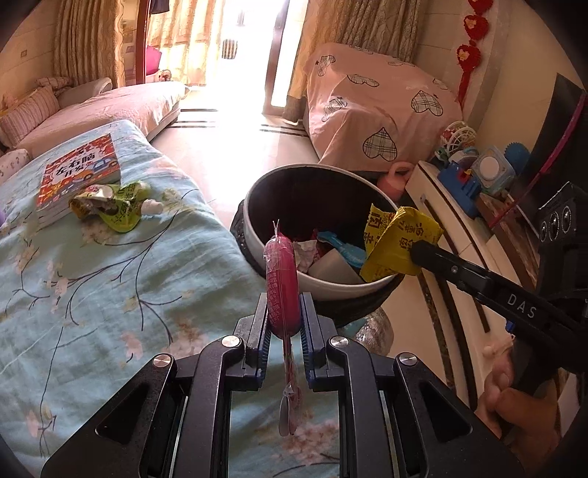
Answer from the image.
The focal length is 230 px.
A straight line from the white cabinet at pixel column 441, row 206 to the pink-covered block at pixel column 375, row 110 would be 0.601 meters long.
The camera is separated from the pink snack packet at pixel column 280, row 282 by 0.097 meters.
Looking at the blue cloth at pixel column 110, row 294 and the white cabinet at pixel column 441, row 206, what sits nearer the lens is the blue cloth.
